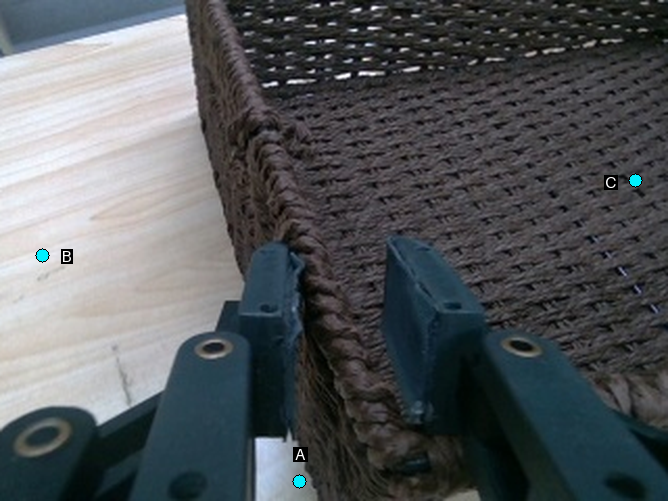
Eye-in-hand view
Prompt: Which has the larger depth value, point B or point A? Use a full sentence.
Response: In terms of distance to the camera, between point B and point A the larger belongs to point B.

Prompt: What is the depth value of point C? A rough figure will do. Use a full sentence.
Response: In this image, the depth of point C is roughly 0.29 m.

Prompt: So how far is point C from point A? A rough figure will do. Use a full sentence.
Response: Point C and point A sit about 0.26 m from each other.

